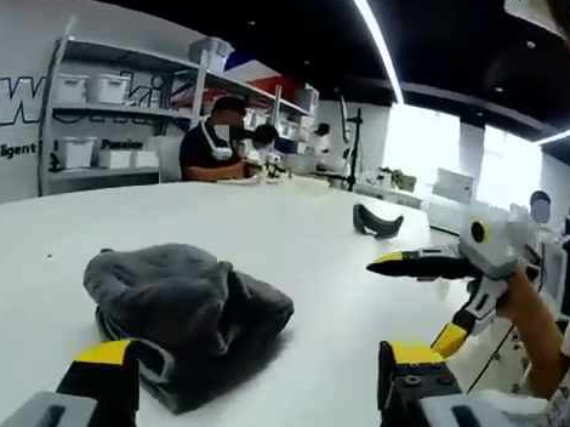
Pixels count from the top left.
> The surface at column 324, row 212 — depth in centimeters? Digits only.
102
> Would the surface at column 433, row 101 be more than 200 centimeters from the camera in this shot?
yes
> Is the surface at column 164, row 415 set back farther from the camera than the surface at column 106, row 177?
no
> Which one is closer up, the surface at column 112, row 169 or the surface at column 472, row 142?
surface at column 112, row 169
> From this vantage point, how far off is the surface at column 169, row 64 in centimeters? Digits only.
217
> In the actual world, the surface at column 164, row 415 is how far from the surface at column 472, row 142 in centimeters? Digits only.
674
